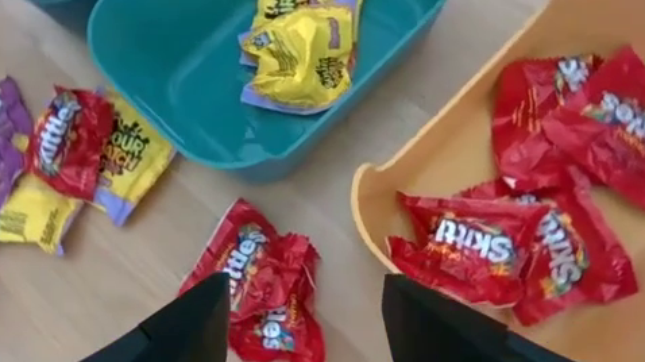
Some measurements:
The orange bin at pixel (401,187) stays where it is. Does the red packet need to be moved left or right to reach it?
Right
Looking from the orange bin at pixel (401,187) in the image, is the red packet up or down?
Down
